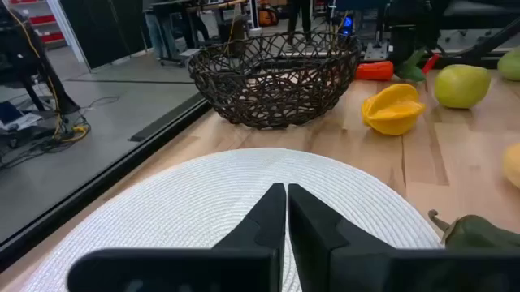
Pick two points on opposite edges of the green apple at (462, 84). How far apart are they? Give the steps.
Real span ≈ 7.1 cm
Edges: (462, 65), (462, 108)
Span in pixels = 108 − 65 = 43 px
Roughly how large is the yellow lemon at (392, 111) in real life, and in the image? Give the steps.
Real span ≈ 8.7 cm
Edges: (368, 125), (418, 97)
Span in pixels = √((418 − 368)² + (125 − 97)²) = 57 px
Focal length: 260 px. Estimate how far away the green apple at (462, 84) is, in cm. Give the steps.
Distance = focal length × real span ÷ span in pixels = 260 × 7.1 ÷ 43 = 42.9 cm
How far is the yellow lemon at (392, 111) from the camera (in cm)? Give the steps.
Distance = focal length × real span ÷ span in pixels = 260 × 8.7 ÷ 57 = 39.7 cm
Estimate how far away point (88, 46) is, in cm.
468.9
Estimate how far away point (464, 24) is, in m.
0.931
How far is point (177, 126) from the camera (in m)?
0.491
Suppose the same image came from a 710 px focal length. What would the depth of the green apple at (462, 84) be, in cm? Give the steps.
Distance = focal length × real span ÷ span in pixels = 710 × 7.1 ÷ 43 = 117.2 cm
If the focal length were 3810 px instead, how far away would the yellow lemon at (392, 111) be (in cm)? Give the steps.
Distance = focal length × real span ÷ span in pixels = 3810 × 8.7 ÷ 57 = 581.5 cm
